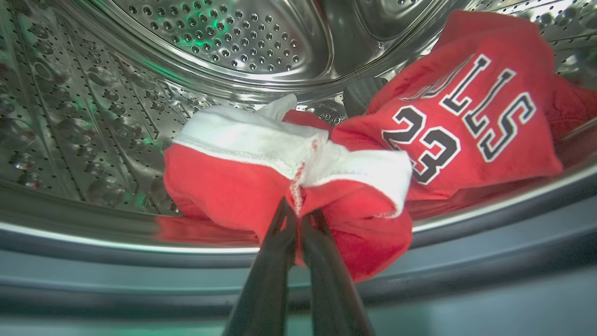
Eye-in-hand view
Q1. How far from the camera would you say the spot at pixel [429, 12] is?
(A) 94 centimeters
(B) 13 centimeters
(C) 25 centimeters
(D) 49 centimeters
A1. C

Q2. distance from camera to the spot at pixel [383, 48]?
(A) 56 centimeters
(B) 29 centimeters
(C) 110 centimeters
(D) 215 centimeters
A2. B

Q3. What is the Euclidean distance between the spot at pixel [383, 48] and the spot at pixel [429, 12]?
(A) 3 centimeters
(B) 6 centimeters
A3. B

